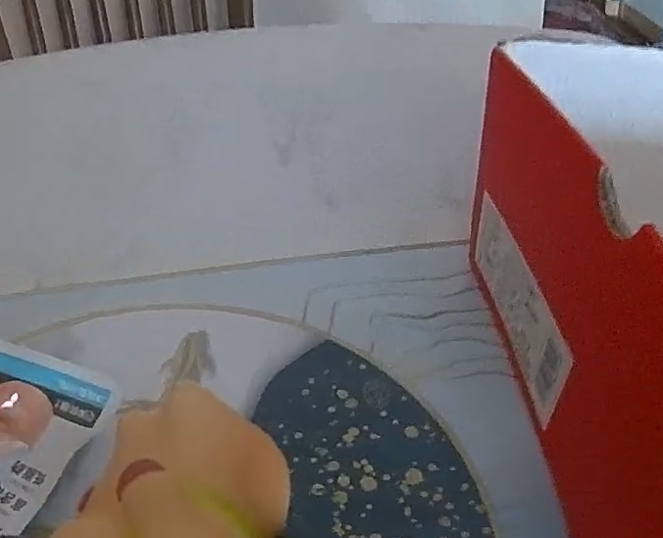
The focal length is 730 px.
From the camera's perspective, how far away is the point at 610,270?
210 millimetres

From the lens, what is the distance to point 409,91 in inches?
19.06

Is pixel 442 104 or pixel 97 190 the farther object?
pixel 442 104

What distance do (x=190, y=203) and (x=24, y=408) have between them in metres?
0.160

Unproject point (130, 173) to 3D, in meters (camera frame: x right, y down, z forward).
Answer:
(-0.111, -0.055, 0.400)

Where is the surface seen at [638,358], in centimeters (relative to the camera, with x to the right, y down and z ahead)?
(8.8, 2.2, 19.4)

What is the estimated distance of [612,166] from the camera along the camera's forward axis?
319 mm

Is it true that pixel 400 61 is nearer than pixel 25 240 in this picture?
No

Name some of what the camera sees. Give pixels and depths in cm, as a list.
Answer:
- open red box (649, 378): 18.7 cm

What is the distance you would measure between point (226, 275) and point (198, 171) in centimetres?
9.3

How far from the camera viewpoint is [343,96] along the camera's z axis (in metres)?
0.475

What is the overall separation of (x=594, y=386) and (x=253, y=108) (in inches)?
12.03

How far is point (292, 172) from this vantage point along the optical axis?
1.322 ft

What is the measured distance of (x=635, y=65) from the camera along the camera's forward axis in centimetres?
29.0

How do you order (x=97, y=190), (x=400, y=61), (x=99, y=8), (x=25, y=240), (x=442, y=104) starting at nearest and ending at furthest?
(x=25, y=240), (x=97, y=190), (x=442, y=104), (x=400, y=61), (x=99, y=8)

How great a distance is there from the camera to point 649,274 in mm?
187

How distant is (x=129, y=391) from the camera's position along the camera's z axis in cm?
27.9

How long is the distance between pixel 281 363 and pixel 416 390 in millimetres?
55
